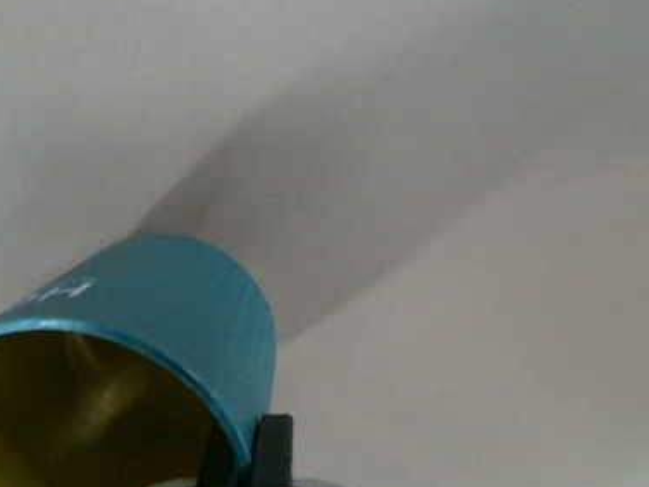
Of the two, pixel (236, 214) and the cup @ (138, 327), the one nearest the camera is the cup @ (138, 327).
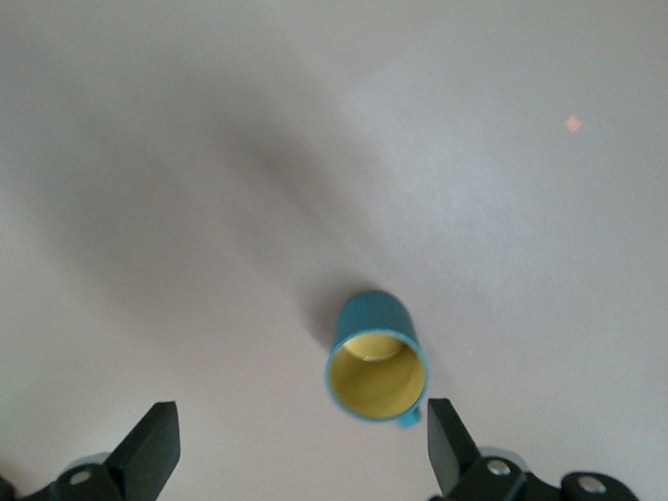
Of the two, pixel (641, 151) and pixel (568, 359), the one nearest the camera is pixel (641, 151).
